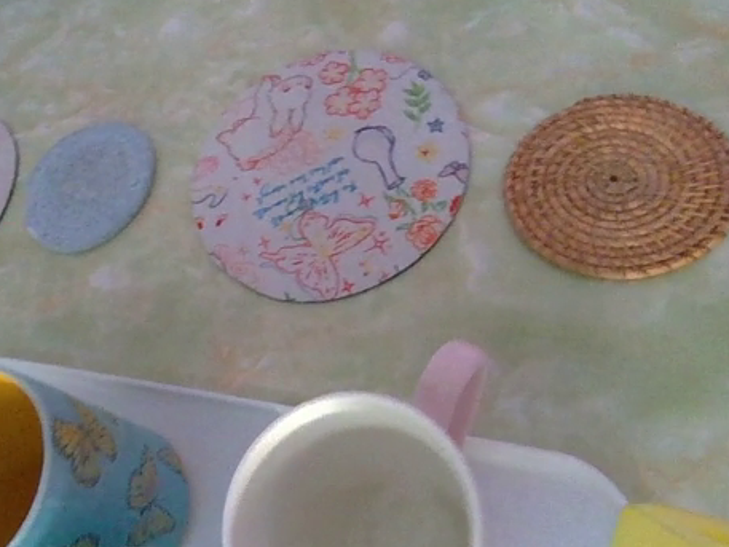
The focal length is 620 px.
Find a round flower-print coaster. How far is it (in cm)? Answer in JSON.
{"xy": [332, 176], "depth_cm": 37.3}
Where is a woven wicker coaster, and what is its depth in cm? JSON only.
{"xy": [624, 184], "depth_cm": 30.6}
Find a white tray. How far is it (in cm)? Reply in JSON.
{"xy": [555, 498], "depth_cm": 25.7}
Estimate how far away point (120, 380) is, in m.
0.349
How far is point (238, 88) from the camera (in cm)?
43.3
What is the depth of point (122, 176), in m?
0.427
